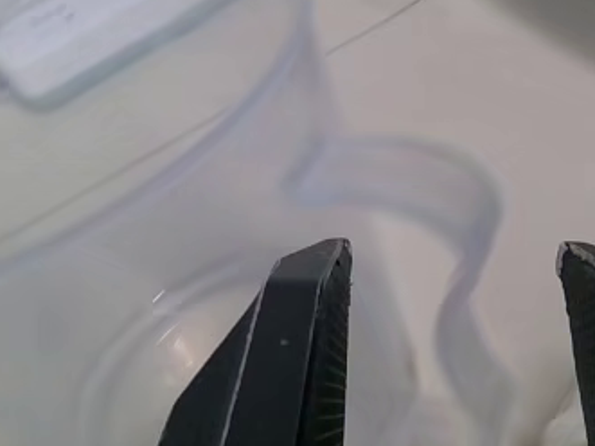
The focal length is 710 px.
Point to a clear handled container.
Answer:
(51, 270)

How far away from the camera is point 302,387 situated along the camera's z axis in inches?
2.54

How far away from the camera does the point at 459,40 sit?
0.276m

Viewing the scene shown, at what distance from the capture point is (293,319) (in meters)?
0.072

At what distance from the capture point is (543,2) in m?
0.284

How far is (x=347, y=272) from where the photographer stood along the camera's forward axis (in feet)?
0.305

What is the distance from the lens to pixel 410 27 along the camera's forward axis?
291 mm

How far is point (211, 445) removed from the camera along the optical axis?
0.061 metres

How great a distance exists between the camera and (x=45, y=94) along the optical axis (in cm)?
32.3
